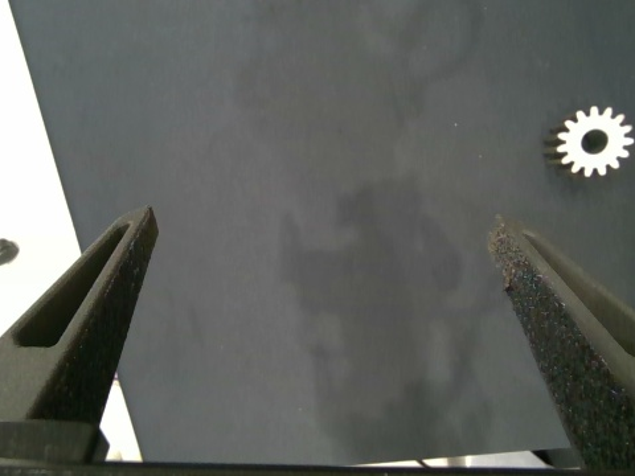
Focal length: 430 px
- depth from camera for the surface at (543, 177)
(Unit: cm)
- 31 cm
- Looking at this photo, what's the depth of the surface at (379, 122)? (Unit: cm)
- 32 cm
- What depth does the camera see the surface at (36, 348) at? (Unit: cm)
- 7 cm
- between the surface at (549, 105) and the surface at (574, 333) which is further from camera
- the surface at (549, 105)
- If I'm looking through this camera, how far away is the surface at (396, 345)? (Unit: cm)
- 34 cm
- Along the viewing direction, how far away is the surface at (590, 403)? (Unit: cm)
- 8 cm
